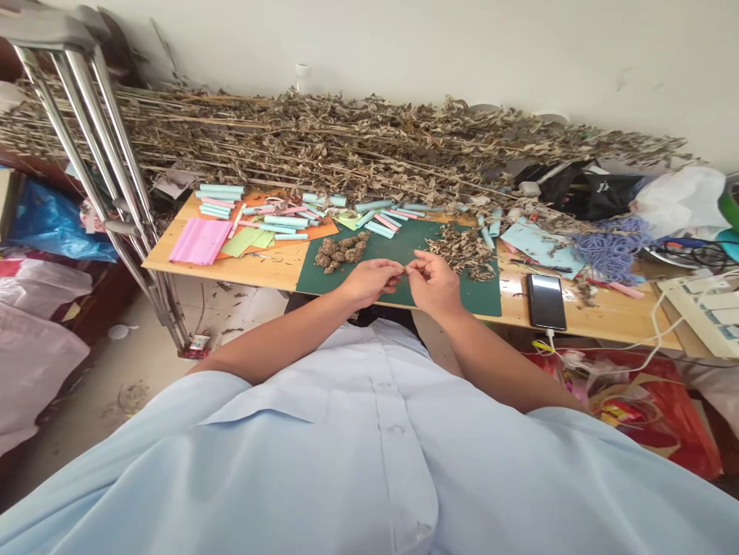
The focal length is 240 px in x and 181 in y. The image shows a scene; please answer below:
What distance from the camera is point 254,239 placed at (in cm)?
53.7

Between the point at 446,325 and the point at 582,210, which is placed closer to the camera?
the point at 446,325

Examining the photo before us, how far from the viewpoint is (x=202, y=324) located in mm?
1073

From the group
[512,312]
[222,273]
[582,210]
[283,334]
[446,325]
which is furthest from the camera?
[582,210]

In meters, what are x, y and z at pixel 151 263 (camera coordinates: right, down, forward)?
(-0.474, -0.040, 0.482)

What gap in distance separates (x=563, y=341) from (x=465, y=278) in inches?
43.13

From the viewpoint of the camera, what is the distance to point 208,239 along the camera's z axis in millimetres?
495

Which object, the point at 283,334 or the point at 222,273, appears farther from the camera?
the point at 222,273

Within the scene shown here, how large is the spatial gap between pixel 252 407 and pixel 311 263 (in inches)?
15.18

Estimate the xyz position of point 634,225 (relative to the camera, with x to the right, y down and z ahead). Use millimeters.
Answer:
(586, -152, 621)

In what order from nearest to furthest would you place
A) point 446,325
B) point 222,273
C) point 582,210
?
point 446,325 < point 222,273 < point 582,210

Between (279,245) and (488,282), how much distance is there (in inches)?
19.31

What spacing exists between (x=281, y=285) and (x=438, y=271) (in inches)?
12.31

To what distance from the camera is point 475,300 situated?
570mm

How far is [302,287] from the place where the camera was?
505mm

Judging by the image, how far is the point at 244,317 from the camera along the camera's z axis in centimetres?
110.5

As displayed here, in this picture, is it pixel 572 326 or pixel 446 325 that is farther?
pixel 572 326

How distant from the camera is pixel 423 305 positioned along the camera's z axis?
1.360 feet

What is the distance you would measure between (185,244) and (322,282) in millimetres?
317

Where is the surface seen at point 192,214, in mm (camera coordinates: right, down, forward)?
(-419, -197, 537)

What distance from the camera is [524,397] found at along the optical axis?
1.173 feet

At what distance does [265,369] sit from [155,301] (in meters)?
0.74

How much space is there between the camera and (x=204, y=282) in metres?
1.16
